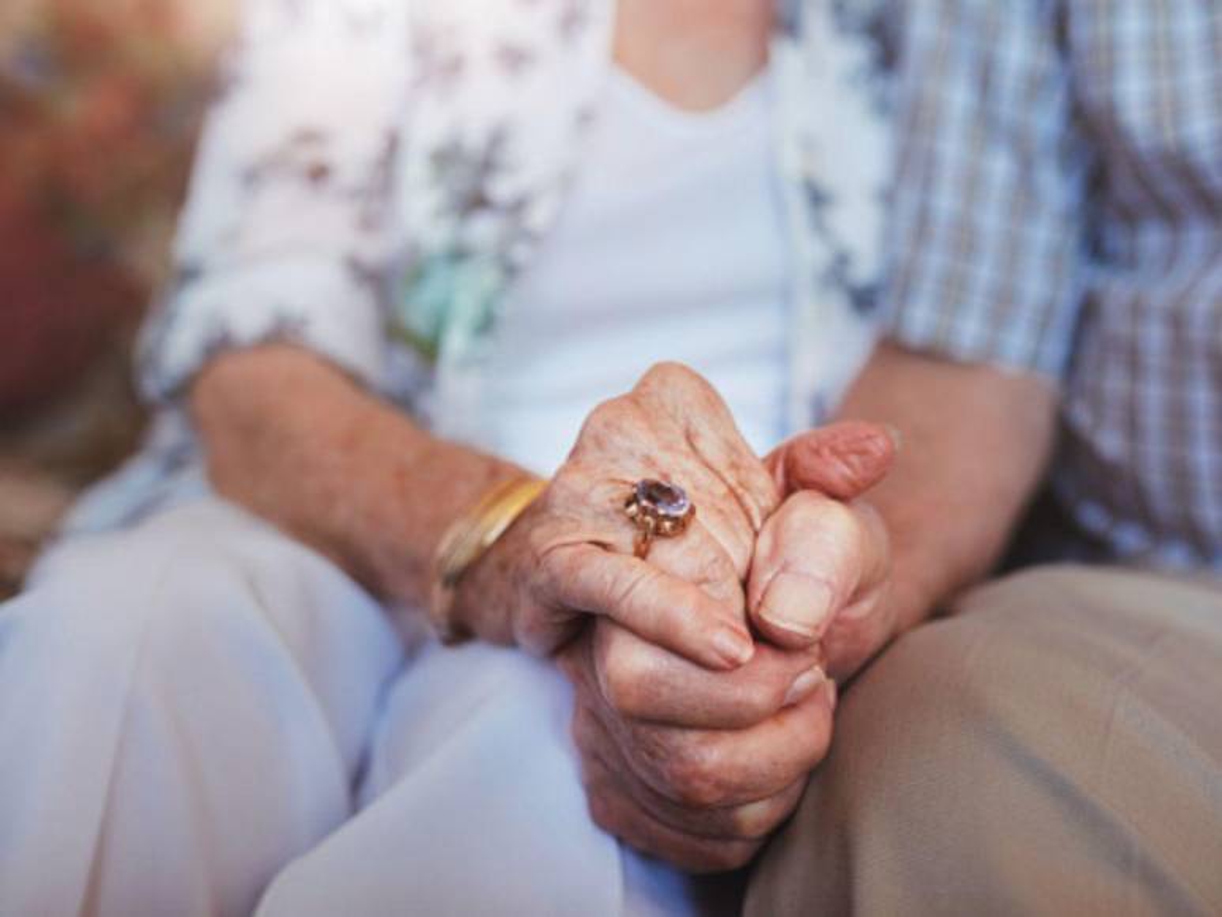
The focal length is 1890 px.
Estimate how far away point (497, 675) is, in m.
0.713
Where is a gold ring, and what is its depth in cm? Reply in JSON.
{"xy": [656, 513], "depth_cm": 62.9}
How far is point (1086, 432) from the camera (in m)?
0.853
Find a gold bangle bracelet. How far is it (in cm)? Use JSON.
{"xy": [475, 546], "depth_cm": 70.8}
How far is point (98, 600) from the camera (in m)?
0.697
